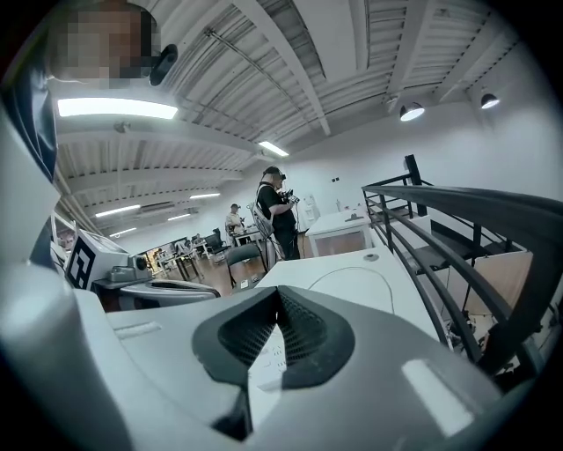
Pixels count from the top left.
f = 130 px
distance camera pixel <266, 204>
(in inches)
52.7 inches
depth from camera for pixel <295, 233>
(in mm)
1469 millimeters
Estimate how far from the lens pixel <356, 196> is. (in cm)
321.1 centimeters
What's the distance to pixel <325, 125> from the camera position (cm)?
263.5 centimeters
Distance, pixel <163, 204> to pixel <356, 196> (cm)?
652.7 centimeters
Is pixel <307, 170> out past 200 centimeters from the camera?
yes
